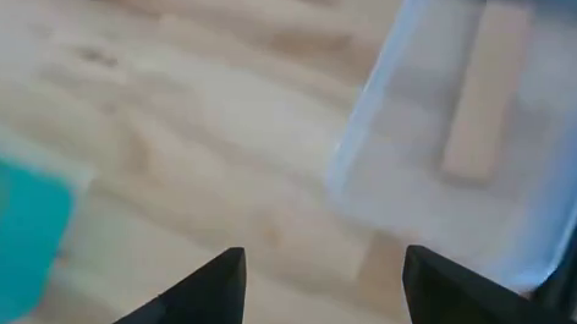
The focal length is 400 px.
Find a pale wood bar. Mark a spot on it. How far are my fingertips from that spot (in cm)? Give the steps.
Where the fingertips would meet: at (329, 263), depth ≈ 10.9 cm
Pale wood bar: at (485, 91), depth ≈ 27.1 cm
Forward = object depth − fingertip depth = 27.1 − 10.9 = 16.2 cm
Right of the fingertips ≈ 12.4 cm
Down from the fingertips ≈ -9.1 cm
Distance = √(forward² + right² + down²) = √(16.2² + 12.4² + (-9.1)²) = 22.3 cm
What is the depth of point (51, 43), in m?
0.328
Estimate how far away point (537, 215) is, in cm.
25.4
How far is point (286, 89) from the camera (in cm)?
29.4
